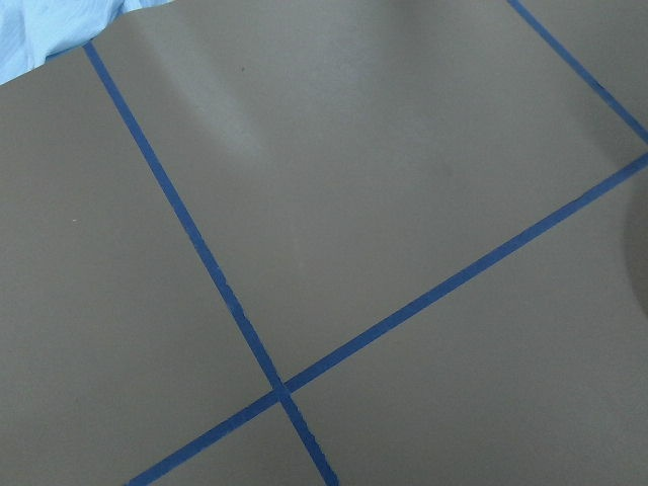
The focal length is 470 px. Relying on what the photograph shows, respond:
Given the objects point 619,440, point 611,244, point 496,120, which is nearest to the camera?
point 619,440

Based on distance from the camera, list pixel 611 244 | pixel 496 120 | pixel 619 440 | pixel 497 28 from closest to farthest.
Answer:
pixel 619 440 < pixel 611 244 < pixel 496 120 < pixel 497 28

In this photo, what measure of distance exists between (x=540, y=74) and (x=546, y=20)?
66 millimetres

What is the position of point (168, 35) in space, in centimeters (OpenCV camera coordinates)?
(-15.9, -21.4, 47.9)

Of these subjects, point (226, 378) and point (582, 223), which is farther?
point (582, 223)

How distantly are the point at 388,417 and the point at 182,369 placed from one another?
16.8cm

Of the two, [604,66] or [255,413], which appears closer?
[255,413]

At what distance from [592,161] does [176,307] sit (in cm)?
39.1

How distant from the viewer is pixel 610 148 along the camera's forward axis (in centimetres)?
43.1

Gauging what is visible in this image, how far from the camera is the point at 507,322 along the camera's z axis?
1.265 ft

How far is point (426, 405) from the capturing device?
1.208ft

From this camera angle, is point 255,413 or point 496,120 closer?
point 255,413

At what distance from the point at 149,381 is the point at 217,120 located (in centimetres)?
24.1

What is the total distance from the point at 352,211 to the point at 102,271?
22.3 centimetres

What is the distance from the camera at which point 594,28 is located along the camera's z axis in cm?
47.0

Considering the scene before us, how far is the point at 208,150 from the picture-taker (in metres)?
0.439

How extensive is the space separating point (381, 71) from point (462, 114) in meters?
0.090

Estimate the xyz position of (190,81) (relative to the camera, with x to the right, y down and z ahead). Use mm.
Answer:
(-131, -161, 462)

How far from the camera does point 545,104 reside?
1.463ft

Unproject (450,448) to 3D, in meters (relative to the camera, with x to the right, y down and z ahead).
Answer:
(0.096, 0.154, 0.359)

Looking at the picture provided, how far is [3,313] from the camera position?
39.7 centimetres

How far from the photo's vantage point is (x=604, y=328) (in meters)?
0.383

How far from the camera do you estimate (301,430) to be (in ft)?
1.195
